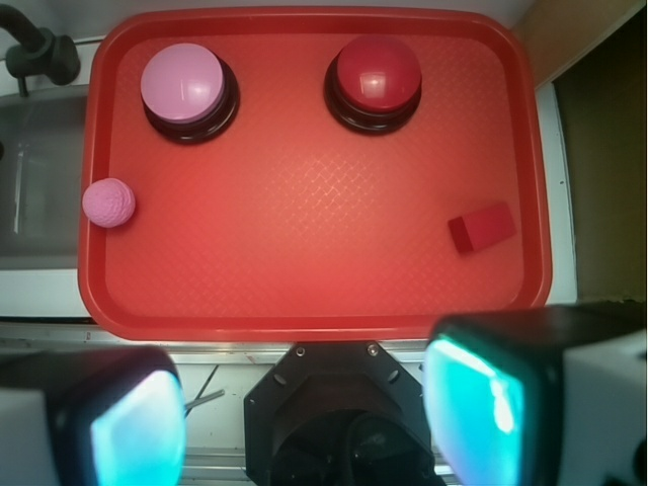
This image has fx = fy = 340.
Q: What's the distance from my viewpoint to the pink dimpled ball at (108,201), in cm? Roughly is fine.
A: 29 centimetres
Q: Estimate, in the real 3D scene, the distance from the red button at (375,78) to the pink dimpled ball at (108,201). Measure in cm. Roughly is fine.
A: 26 centimetres
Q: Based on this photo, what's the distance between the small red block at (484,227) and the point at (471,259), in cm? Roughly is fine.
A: 3 centimetres
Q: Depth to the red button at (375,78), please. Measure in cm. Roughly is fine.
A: 29 centimetres
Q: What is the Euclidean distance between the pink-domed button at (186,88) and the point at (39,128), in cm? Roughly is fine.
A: 19 centimetres
